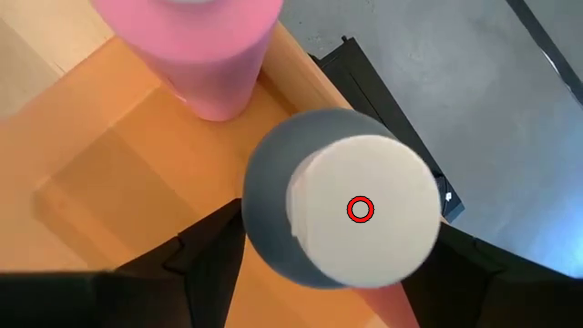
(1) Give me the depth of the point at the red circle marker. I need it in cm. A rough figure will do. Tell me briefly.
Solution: About 6 cm.
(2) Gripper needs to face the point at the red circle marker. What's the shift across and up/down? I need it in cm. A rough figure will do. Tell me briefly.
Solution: The move is 0 cm to the right and 3 cm up.
